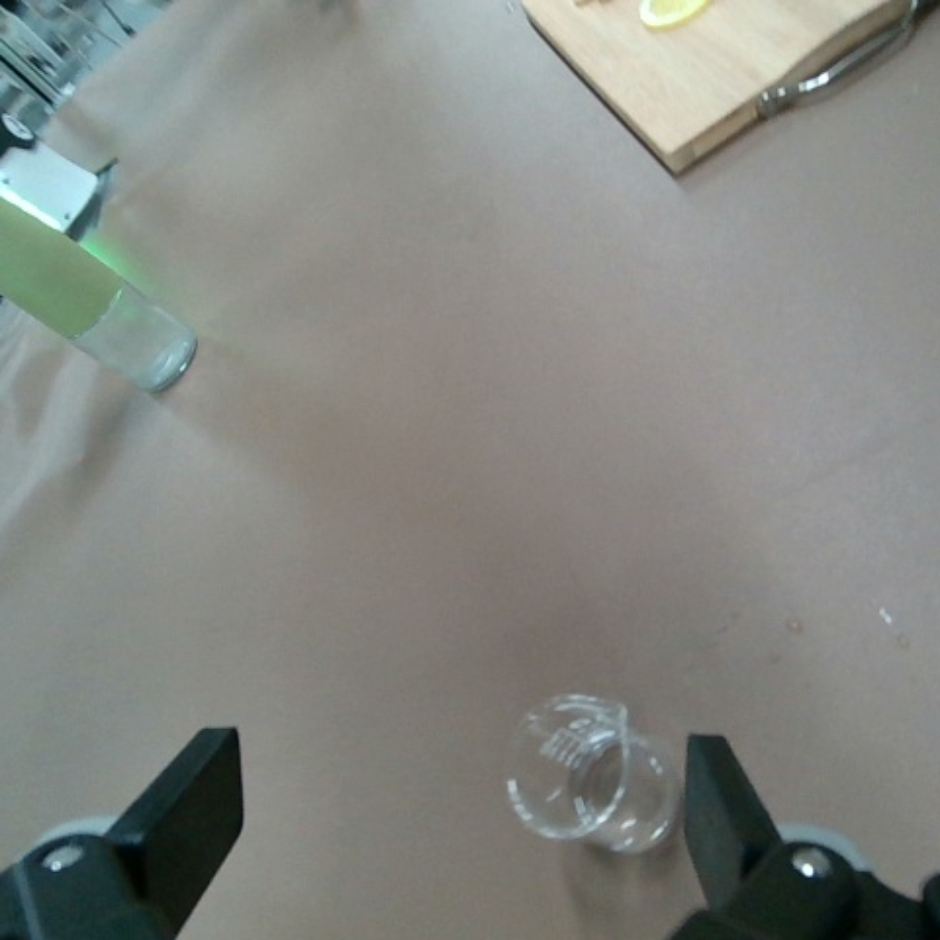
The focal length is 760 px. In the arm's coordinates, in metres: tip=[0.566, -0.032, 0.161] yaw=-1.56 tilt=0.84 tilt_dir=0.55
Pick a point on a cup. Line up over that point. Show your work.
Cup: at (586, 778)
Going straight down, the gripper lands at: (705, 835)
Gap right in the image ≈ -0.046 m
Gap up in the image ≈ 0.024 m
Image right, in the arm's axes = (cos(yaw), sin(yaw)) = (cos(-1.56), sin(-1.56)) = (0.011, -1.000)
Image up, in the arm's axes = (-sin(yaw), cos(yaw)) = (1.000, 0.011)
Move = gap right × image right + gap up × image up = -0.046 × (0.011, -1.000) + 0.024 × (1.000, 0.011) = (0.023, 0.046) m
Target = tip + move = (0.566, -0.032) + (0.023, 0.046) = (0.589, 0.014) m
Length of the move = √(0.023² + 0.046²) = 0.051 m
Already lined up (within 0.02 m)? 0.051 ≥ 0.02, so no
